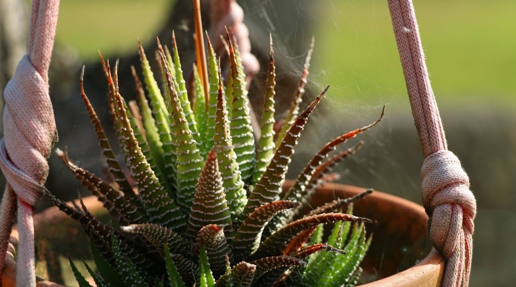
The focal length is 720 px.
**how long is the rope knot at (446, 200) actually, not in the image
Round it.**
4 cm

**In the real world, how wide is the rope knot at (446, 200)? Round it.**
2 cm

